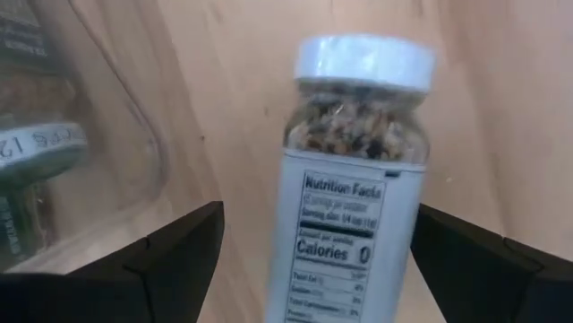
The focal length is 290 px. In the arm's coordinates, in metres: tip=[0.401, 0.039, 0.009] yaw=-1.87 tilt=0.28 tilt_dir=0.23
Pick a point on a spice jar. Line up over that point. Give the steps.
Spice jar: at (354, 179)
Spot straight below the gripper: (315, 214)
Error right in the picture ≈ 0.011 m
Error up in the picture ≈ 0.019 m
Picture right, in the arm's axes = (cos(yaw), sin(yaw)) = (cos(-1.87), sin(-1.87)) = (-0.295, -0.956)
Picture up, in the arm's axes = (-sin(yaw), cos(yaw)) = (0.956, -0.295)
Move = error right × picture right + error up × picture up = 0.011 × (-0.295, -0.956) + 0.019 × (0.956, -0.295) = (0.015, -0.016) m
Target = tip + move = (0.401, 0.039) + (0.015, -0.016) = (0.416, 0.023) m
Length of the move = √(0.015² + (-0.016)²) = 0.022 m
Lined up before the move (within 0.02 m)? 0.022 ≥ 0.02, so no
